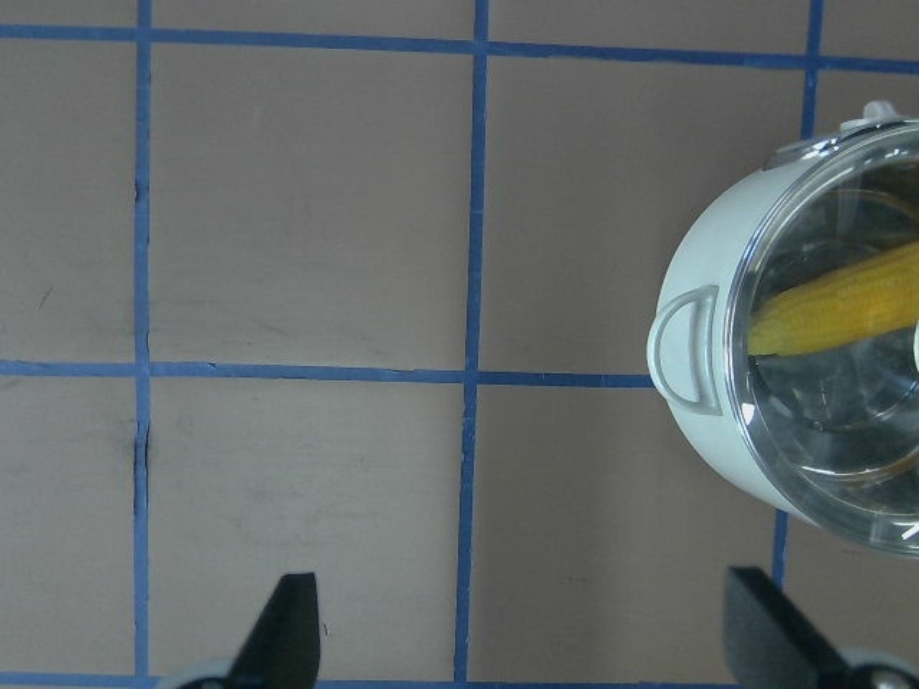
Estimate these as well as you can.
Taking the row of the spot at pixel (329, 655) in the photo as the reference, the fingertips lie above it.
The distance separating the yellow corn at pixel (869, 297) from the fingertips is 35 centimetres.
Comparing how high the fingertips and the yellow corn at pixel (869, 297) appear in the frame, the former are lower.
